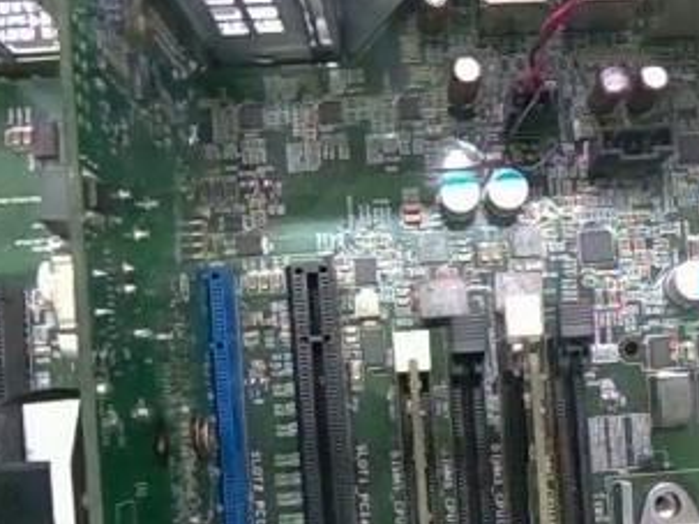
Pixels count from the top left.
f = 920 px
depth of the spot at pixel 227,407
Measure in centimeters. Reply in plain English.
In this image, the depth of the spot at pixel 227,407 is roughly 17.8 centimeters.
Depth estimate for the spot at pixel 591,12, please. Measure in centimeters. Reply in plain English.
Looking through the camera, the spot at pixel 591,12 is about 18.2 centimeters away.
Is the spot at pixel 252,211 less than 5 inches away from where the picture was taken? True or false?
False
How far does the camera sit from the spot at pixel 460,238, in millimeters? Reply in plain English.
The estimated depth of the spot at pixel 460,238 from the camera is 187 millimeters.
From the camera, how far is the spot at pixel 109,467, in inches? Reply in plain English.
The camera is separated from the spot at pixel 109,467 by 4.7 inches.
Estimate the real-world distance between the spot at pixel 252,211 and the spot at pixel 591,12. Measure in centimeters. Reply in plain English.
The actual distance between the spot at pixel 252,211 and the spot at pixel 591,12 is close to 7.8 centimeters.
